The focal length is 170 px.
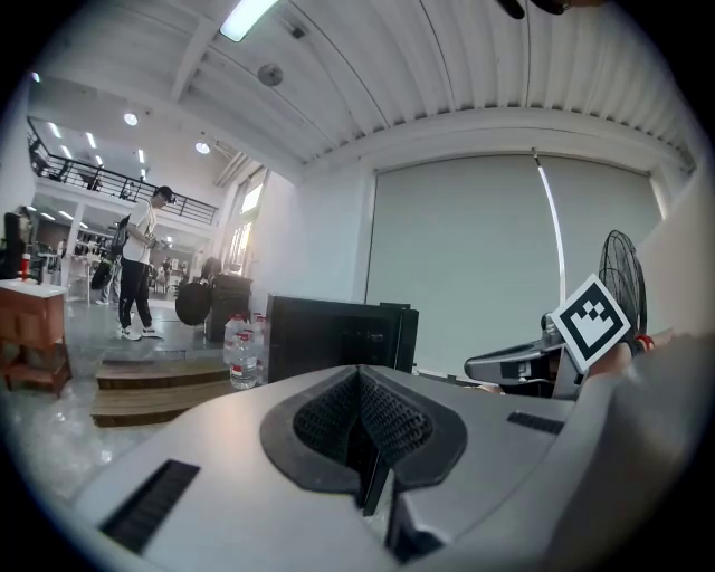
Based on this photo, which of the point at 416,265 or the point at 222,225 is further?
the point at 222,225

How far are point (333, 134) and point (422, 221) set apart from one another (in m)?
1.598

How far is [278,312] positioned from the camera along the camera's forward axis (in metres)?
0.361

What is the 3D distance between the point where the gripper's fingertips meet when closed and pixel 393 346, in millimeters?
458

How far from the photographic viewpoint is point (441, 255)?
1482mm

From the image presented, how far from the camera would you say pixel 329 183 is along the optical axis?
2044 mm

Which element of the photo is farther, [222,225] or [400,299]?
[222,225]

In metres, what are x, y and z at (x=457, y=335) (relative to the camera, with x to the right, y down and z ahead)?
(0.888, 0.451, 1.336)

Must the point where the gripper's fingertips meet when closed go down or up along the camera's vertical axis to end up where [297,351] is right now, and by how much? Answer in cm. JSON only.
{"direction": "down", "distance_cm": 11.1}

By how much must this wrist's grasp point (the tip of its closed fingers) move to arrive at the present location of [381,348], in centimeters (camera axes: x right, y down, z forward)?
(7.4, 15.9, 43.4)

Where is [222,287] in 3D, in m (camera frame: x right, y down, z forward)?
(-1.726, 0.036, 1.840)

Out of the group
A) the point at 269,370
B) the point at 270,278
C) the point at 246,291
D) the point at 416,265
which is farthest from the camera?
the point at 270,278

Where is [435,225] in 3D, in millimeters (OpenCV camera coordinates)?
(772, -594, 1535)

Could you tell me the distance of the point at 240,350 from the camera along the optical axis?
1337 mm

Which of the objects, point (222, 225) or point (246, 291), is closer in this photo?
point (246, 291)

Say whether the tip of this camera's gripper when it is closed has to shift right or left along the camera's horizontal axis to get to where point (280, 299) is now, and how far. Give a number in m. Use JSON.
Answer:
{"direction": "left", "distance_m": 0.181}

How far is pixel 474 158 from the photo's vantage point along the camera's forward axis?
1.360 m

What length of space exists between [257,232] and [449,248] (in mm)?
3172

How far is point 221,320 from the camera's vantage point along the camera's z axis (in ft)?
6.023

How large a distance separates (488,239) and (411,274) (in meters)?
0.793

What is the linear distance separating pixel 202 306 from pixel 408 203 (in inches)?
106.33

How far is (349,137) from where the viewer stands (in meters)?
1.764

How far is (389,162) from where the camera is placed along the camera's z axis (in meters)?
1.785

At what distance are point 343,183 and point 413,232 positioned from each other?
3.531 feet

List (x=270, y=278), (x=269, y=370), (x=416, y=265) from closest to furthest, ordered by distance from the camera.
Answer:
1. (x=269, y=370)
2. (x=416, y=265)
3. (x=270, y=278)

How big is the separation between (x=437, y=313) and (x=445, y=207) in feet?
3.460

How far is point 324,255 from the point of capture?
1.889 metres
